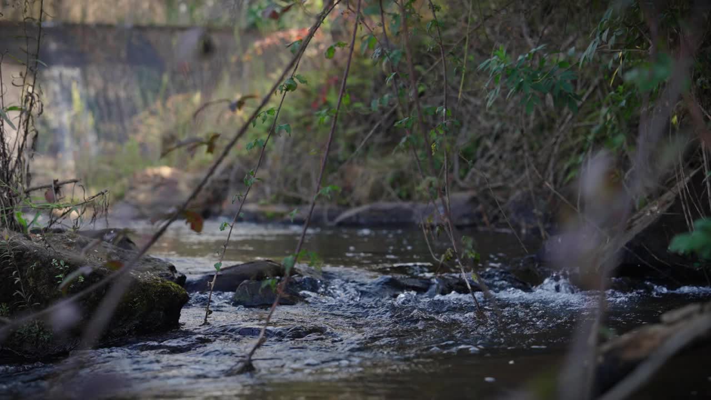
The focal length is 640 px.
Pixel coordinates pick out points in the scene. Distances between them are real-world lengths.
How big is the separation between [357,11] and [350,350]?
1.40m

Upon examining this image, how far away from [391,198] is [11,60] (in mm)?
6447

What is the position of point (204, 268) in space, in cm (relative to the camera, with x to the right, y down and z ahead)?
(-116, 52, 491)

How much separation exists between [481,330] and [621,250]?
1801 mm

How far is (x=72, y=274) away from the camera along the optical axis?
1.98m

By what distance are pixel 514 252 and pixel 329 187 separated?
329 cm

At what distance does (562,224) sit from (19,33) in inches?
349

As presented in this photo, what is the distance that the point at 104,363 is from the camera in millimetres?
2598

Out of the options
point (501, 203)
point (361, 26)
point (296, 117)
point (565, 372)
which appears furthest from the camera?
point (296, 117)

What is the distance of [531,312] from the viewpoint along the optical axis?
135 inches

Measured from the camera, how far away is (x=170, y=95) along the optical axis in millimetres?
11945

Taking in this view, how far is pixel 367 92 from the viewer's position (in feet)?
29.8

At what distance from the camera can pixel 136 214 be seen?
29.7ft

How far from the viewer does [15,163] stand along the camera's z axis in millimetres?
3408

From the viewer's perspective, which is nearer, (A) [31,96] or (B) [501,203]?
(A) [31,96]

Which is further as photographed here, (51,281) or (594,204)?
(594,204)

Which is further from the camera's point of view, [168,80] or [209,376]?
[168,80]

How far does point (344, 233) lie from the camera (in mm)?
7312

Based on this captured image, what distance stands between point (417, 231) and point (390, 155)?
1.85 m

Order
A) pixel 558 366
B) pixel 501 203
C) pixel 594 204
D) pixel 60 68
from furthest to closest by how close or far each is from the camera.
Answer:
1. pixel 60 68
2. pixel 501 203
3. pixel 594 204
4. pixel 558 366

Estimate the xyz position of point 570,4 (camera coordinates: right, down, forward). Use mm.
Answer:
(1603, -1462, 4793)

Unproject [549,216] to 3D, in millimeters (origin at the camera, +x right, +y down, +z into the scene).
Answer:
(1988, 173, 6570)

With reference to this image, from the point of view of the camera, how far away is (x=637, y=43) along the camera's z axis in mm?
3857
